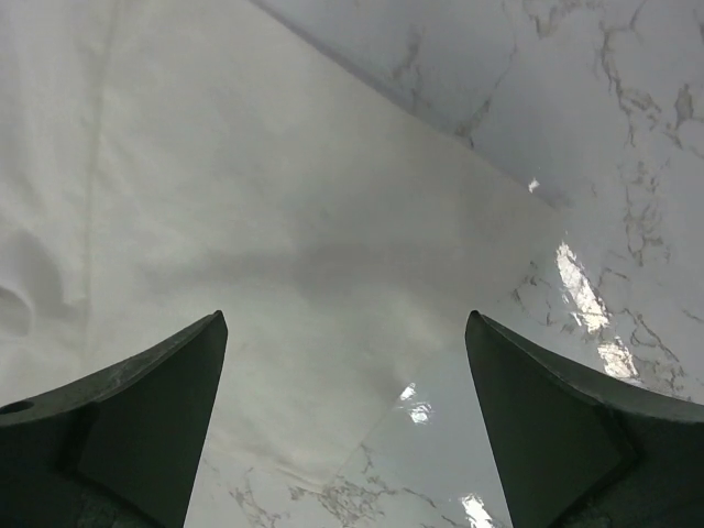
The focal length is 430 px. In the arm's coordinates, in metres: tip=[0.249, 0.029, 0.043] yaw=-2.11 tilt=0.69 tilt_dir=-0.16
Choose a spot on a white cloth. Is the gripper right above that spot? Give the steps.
White cloth: pixel (199, 167)
Going straight down, the gripper lands at: (371, 292)
Offset right in the image ~ -0.081 m
Offset up in the image ~ 0.053 m
Image right, in the arm's axes = (cos(yaw), sin(yaw)) = (cos(-2.11), sin(-2.11)) = (-0.513, -0.858)
Image up, in the arm's axes = (-sin(yaw), cos(yaw)) = (0.858, -0.513)
Move = offset right * image right + offset up * image up = -0.081 * (-0.513, -0.858) + 0.053 * (0.858, -0.513) = (0.087, 0.042) m
Goal = tip + move = (0.249, 0.029) + (0.087, 0.042) = (0.336, 0.071) m
Distance to move = sqrt(0.087**2 + 0.042**2) = 0.097 m
Lined up (within 0.02 m)? 0.097 >= 0.02, so no
